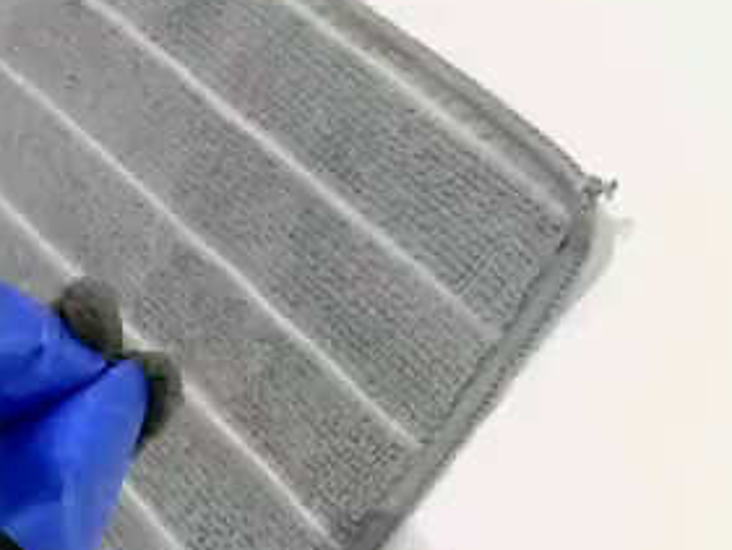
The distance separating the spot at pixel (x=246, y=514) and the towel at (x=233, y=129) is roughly 80 mm.
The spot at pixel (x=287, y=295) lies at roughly 237 mm from the camera.
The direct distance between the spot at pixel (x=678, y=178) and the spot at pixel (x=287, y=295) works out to 76 mm.
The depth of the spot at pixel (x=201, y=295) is 246 mm.
